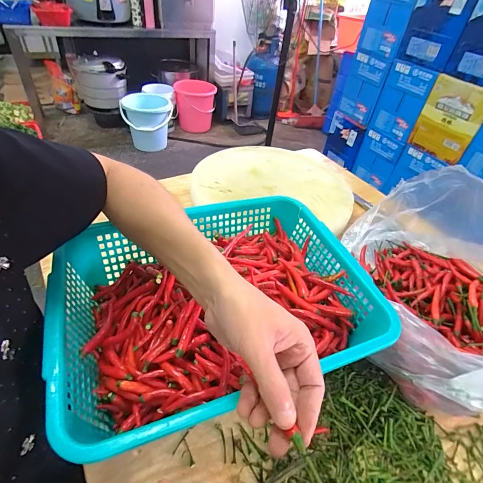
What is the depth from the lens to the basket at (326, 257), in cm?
41.9
